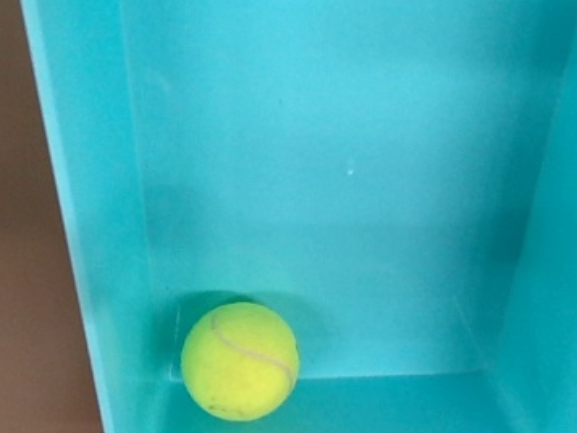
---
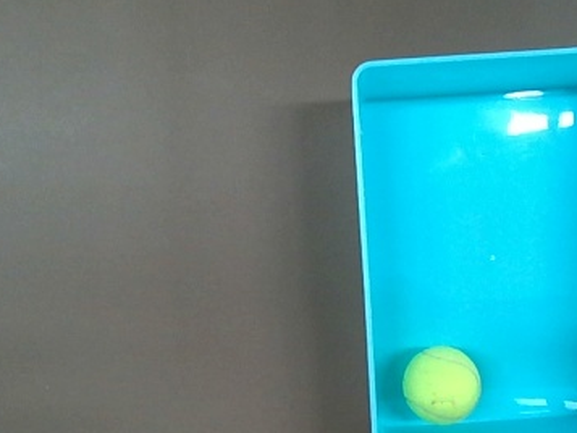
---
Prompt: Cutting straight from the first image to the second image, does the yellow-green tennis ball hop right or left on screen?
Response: right

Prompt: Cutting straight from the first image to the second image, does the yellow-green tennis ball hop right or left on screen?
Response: right

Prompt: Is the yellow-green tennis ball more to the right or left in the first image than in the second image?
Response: left

